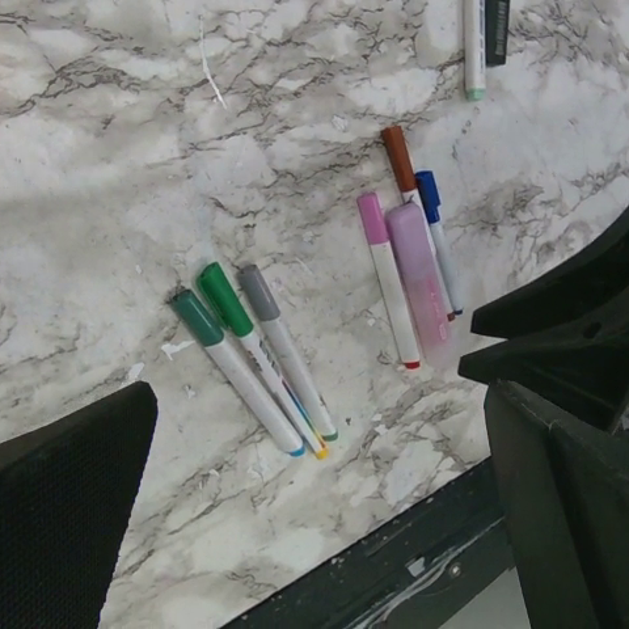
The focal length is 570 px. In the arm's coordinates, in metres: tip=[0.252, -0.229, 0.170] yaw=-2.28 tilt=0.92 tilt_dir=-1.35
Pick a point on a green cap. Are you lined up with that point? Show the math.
Green cap: at (212, 281)
Spot straight below the gripper: (123, 311)
Gap right in the image ≈ 0.042 m
Gap up in the image ≈ 0.012 m
Image right, in the arm's axes = (cos(yaw), sin(yaw)) = (cos(-2.28), sin(-2.28)) = (-0.651, -0.759)
Image up, in the arm's axes = (-sin(yaw), cos(yaw)) = (0.759, -0.651)
Move = gap right · image right + gap up · image up = 0.042 · (-0.651, -0.759) + 0.012 · (0.759, -0.651) = (-0.018, -0.040) m
Goal = tip + move = (0.252, -0.229) + (-0.018, -0.040) = (0.234, -0.269) m
Distance to move = √((-0.018)² + (-0.040)²) = 0.044 m
Lined up (within 0.02 m)? 0.044 ≥ 0.02, so no
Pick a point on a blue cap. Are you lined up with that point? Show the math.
Blue cap: at (425, 177)
Spot straight below the gripper: (123, 311)
Gap right in the image ≈ 0.187 m
Gap up in the image ≈ 0.069 m
Image right, in the arm's axes = (cos(yaw), sin(yaw)) = (cos(-2.28), sin(-2.28)) = (-0.651, -0.759)
Image up, in the arm's axes = (-sin(yaw), cos(yaw)) = (0.759, -0.651)
Move = gap right · image right + gap up · image up = 0.187 · (-0.651, -0.759) + 0.069 · (0.759, -0.651) = (-0.069, -0.187) m
Goal = tip + move = (0.252, -0.229) + (-0.069, -0.187) = (0.183, -0.416) m
Distance to move = √((-0.069)² + (-0.187)²) = 0.199 m
Lined up (within 0.02 m)? 0.199 ≥ 0.02, so no
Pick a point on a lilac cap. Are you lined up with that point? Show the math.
Lilac cap: at (375, 226)
Spot straight below the gripper: (123, 311)
Gap right in the image ≈ 0.150 m
Gap up in the image ≈ 0.039 m
Image right, in the arm's axes = (cos(yaw), sin(yaw)) = (cos(-2.28), sin(-2.28)) = (-0.651, -0.759)
Image up, in the arm's axes = (-sin(yaw), cos(yaw)) = (0.759, -0.651)
Move = gap right · image right + gap up · image up = 0.150 · (-0.651, -0.759) + 0.039 · (0.759, -0.651) = (-0.068, -0.139) m
Goal = tip + move = (0.252, -0.229) + (-0.068, -0.139) = (0.184, -0.368) m
Distance to move = √((-0.068)² + (-0.139)²) = 0.155 m
Lined up (within 0.02 m)? 0.155 ≥ 0.02, so no
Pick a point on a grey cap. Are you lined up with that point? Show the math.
Grey cap: at (250, 281)
Spot straight below the gripper: (123, 311)
Gap right in the image ≈ 0.065 m
Gap up in the image ≈ 0.011 m
Image right, in the arm's axes = (cos(yaw), sin(yaw)) = (cos(-2.28), sin(-2.28)) = (-0.651, -0.759)
Image up, in the arm's axes = (-sin(yaw), cos(yaw)) = (0.759, -0.651)
Move = gap right · image right + gap up · image up = 0.065 · (-0.651, -0.759) + 0.011 · (0.759, -0.651) = (-0.034, -0.056) m
Goal = tip + move = (0.252, -0.229) + (-0.034, -0.056) = (0.218, -0.285) m
Distance to move = √((-0.034)² + (-0.056)²) = 0.066 m
Lined up (within 0.02 m)? 0.066 ≥ 0.02, so no
